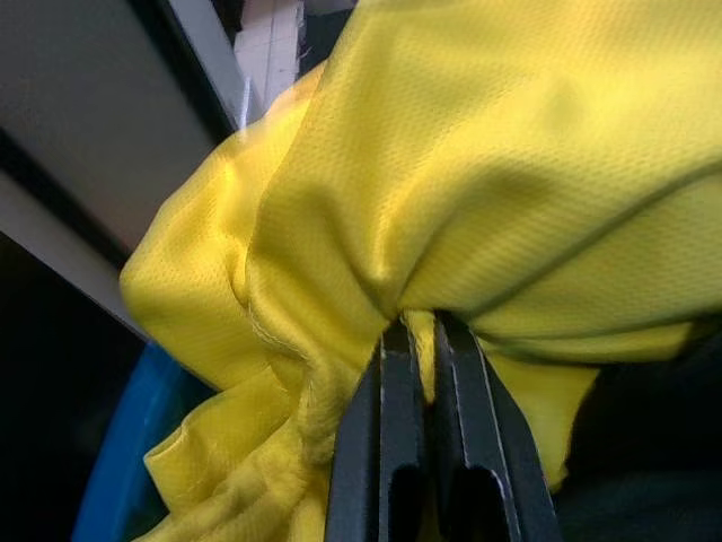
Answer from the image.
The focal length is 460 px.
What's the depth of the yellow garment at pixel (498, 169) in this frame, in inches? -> around 3.0 inches
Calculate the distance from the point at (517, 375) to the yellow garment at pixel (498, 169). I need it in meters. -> around 0.054 meters
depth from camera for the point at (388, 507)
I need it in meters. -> around 0.062 meters
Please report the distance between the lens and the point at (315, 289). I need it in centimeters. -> around 9.6 centimeters
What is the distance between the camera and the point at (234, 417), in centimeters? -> around 12.1 centimeters
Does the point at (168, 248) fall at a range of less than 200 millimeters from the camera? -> yes
